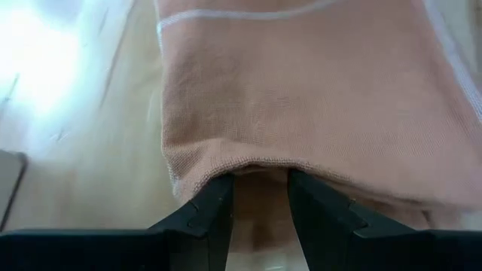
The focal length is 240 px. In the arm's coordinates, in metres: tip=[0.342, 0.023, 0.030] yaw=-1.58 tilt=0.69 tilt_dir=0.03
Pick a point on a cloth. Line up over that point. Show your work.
Cloth: at (318, 86)
Spot straight below the gripper: (262, 189)
Error right in the picture ≈ 0.036 m
Error up in the picture ≈ 0.062 m
Picture right, in the arm's axes = (cos(yaw), sin(yaw)) = (cos(-1.58), sin(-1.58)) = (-0.009, -1.000)
Picture up, in the arm's axes = (-sin(yaw), cos(yaw)) = (1.000, -0.009)
Move = error right * picture right + error up * picture up = 0.036 * (-0.009, -1.000) + 0.062 * (1.000, -0.009) = (0.062, -0.037) m
Target = tip + move = (0.342, 0.023) + (0.062, -0.037) = (0.404, -0.014) m
Distance to move = sqrt(0.062^2 + (-0.037)^2) = 0.072 m
Lined up to begin with (within 0.02 m)? 0.072 >= 0.02, so no
